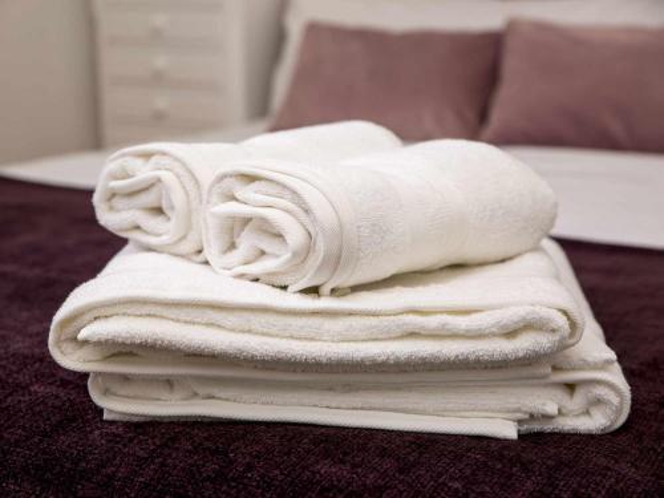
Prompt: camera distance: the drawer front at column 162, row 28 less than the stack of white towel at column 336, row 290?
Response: No.

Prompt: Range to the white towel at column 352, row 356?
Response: ~99.1 cm.

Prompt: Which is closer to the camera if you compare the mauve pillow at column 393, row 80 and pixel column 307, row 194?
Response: Pixel column 307, row 194.

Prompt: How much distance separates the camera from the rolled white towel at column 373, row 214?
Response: ~102.5 cm.

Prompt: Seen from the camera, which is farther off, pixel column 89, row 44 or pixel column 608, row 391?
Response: Pixel column 89, row 44.

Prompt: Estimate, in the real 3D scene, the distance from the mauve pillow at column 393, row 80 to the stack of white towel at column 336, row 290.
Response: ~154.0 cm.

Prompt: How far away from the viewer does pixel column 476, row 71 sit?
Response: ~254.1 cm.

